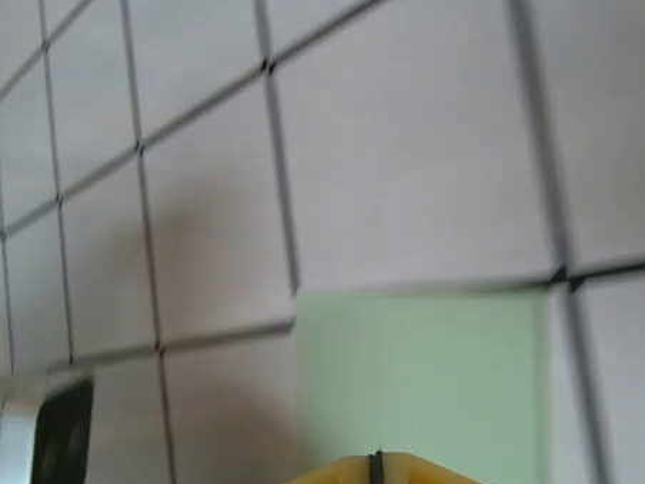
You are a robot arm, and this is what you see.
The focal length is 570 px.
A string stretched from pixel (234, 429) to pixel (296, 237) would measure 86 millimeters.
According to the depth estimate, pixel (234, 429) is 232 millimeters from the camera.
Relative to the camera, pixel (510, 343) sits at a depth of 149 millimeters.
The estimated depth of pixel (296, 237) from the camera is 209 millimeters.
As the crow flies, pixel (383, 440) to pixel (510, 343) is 56 millimeters.
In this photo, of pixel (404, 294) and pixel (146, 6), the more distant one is pixel (146, 6).
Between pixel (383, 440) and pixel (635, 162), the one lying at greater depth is pixel (383, 440).
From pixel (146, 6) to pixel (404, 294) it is 206 millimeters.
